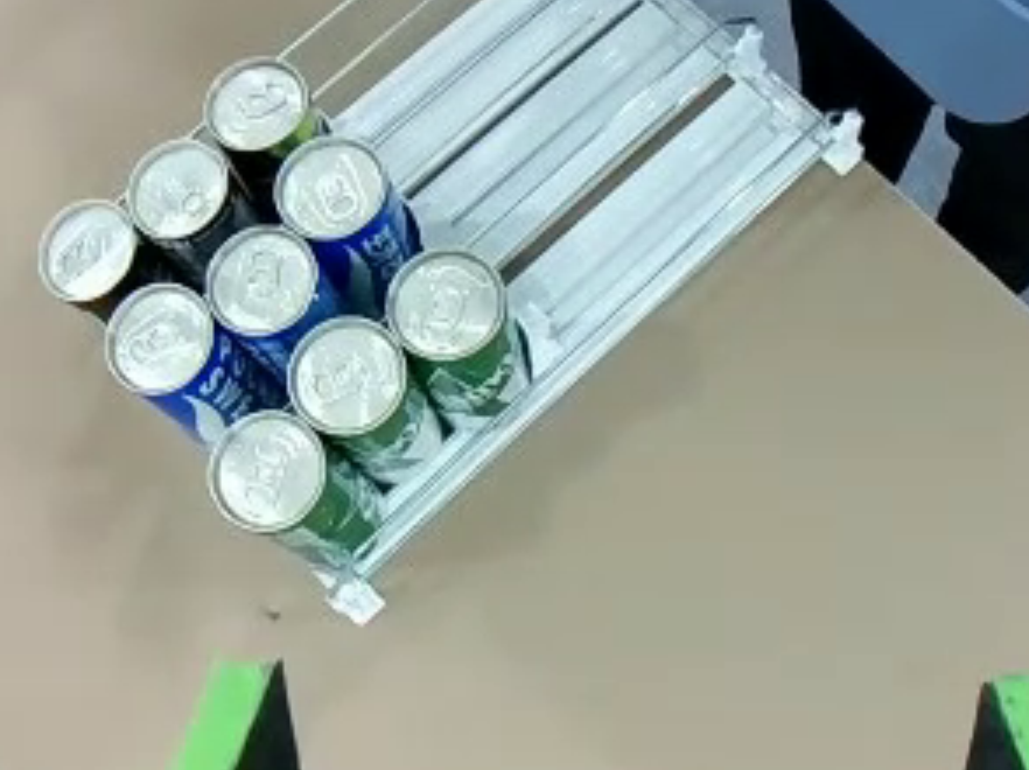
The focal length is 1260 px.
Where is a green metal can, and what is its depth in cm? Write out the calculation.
Position in the image: (351, 386)
Edges: (329, 436), (403, 362)
Span in the image = √((403 - 329)² + (436 - 362)²) = 105 px
Physical span ≈ 4.5 cm
Depth = focal length · physical span / span in the image = 1260 · 4.5 / 105 = 54.0 cm
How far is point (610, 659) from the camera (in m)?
0.628
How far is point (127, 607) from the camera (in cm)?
64.1
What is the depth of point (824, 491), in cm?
65.0
